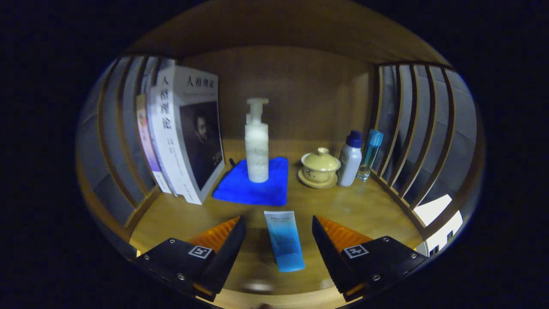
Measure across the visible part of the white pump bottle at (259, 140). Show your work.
True size ≈ 4.0 cm
Endpoints: (245, 140), (268, 140)
Apparent size = 268 - 245 = 23 px
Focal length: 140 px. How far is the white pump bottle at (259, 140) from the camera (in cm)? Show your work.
Distance from the camera = focal length * true size / apparent size = 140 * 4.0 / 23 = 24.3 cm
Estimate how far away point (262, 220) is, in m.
0.20
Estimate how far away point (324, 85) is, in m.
0.27
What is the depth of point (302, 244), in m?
0.16
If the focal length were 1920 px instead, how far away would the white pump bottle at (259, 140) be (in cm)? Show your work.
Distance from the camera = focal length * true size / apparent size = 1920 * 4.0 / 23 = 333.9 cm
